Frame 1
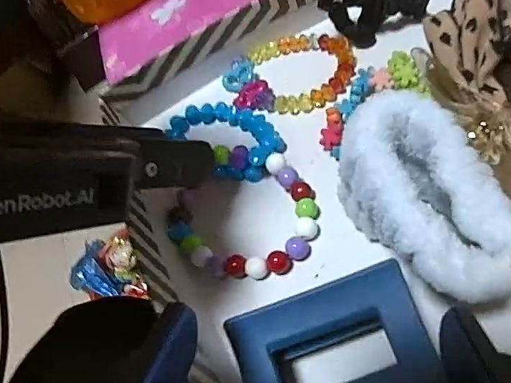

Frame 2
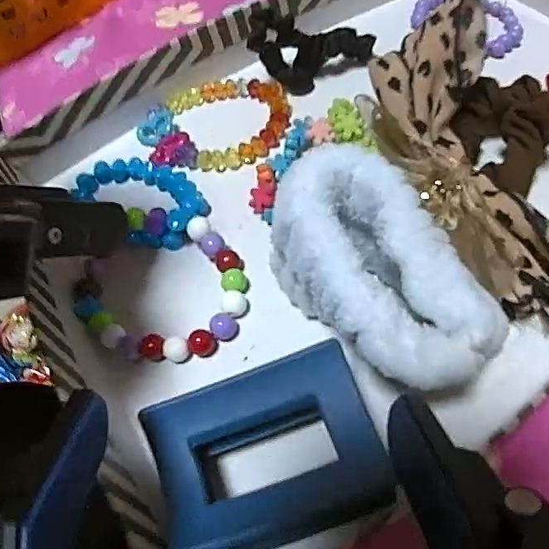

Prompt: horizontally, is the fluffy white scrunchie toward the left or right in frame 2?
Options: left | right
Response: right

